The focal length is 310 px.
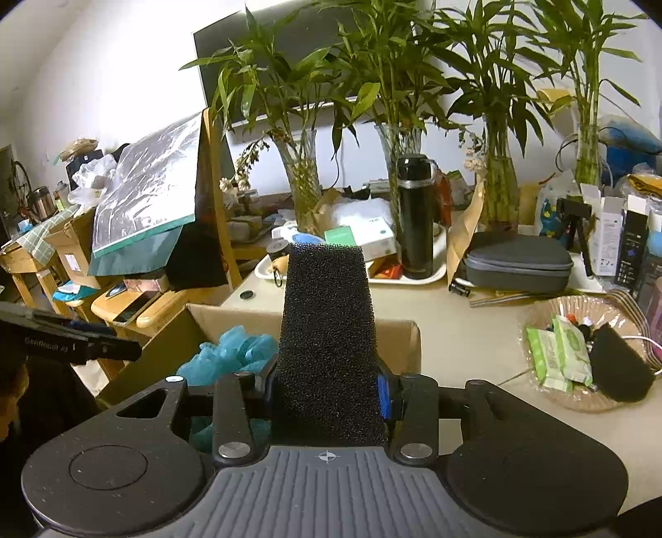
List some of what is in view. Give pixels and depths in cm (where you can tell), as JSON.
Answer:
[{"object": "black foam sponge", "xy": [327, 331], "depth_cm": 11.3}, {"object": "glass bowl", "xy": [538, 319]}]

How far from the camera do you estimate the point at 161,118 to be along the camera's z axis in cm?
130.2

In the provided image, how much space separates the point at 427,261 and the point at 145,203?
811 mm

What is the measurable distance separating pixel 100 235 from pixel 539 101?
1.254m

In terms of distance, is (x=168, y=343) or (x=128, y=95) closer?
(x=168, y=343)

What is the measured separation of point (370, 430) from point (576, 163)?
2.580 feet

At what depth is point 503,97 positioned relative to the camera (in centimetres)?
45.3

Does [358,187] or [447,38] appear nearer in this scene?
[447,38]

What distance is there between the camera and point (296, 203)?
0.787 m

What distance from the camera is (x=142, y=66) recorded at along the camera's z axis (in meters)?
1.145

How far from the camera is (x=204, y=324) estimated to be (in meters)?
0.341

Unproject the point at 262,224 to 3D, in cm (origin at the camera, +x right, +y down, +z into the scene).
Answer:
(-26.9, -25.7, 123.7)

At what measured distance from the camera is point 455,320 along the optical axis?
488mm

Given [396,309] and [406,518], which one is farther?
[396,309]

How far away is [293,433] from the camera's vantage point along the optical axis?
0.083 meters

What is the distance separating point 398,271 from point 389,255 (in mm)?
41

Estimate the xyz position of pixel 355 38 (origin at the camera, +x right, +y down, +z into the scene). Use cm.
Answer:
(6.0, -53.1, 50.3)

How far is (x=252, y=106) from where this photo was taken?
0.566 m
